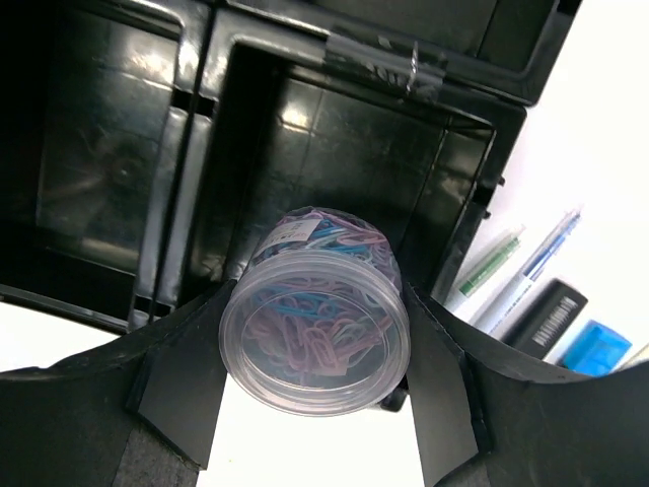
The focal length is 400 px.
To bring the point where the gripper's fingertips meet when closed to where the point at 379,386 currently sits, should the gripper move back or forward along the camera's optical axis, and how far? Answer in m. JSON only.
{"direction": "back", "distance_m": 0.018}

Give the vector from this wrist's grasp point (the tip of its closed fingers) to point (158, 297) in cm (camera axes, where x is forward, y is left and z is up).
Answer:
(2.2, 7.0, -0.6)

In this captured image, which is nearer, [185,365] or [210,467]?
[185,365]

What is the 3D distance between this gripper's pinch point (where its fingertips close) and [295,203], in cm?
9.7

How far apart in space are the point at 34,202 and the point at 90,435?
231 millimetres

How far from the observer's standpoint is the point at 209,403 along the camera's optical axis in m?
0.117

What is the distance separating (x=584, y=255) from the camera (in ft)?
0.779

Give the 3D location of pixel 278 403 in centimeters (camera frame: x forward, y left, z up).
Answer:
(13.3, 1.9, -5.5)

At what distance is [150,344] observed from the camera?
0.087 m

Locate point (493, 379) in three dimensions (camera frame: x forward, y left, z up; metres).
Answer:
(0.063, -0.025, -0.022)

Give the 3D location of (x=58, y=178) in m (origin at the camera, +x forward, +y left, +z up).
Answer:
(0.235, 0.164, 0.037)

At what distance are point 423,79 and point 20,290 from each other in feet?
0.758

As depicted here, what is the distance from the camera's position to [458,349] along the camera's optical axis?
84 mm

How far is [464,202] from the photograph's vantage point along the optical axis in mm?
157

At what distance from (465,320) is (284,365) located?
158 millimetres

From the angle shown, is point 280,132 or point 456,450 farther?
point 280,132

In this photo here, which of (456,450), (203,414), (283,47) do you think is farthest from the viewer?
(283,47)

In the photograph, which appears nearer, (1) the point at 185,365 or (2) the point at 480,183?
(1) the point at 185,365

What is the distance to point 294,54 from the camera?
0.143 metres

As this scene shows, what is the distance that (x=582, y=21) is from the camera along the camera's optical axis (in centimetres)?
20.5

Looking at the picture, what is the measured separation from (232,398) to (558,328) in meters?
0.218

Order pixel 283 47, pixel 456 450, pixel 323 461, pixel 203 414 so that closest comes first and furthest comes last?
pixel 456 450, pixel 203 414, pixel 283 47, pixel 323 461

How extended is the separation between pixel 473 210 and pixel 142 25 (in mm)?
193

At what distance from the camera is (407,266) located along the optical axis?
0.682ft

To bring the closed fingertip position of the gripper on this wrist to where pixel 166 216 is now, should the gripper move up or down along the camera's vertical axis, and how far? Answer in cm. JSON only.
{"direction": "up", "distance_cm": 2.9}

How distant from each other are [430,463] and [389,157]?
16.2 cm

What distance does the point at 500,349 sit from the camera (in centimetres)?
8.4
